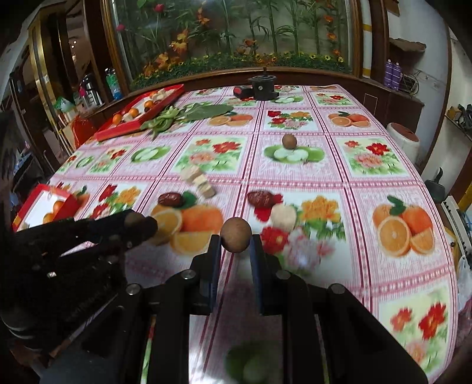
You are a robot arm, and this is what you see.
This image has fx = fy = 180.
width of the smoother brown round fruit at (235, 232) in scene: 21mm
proximity winner the smoother brown round fruit at (235, 232) vs the red-rimmed white tray at (109, 131): The smoother brown round fruit
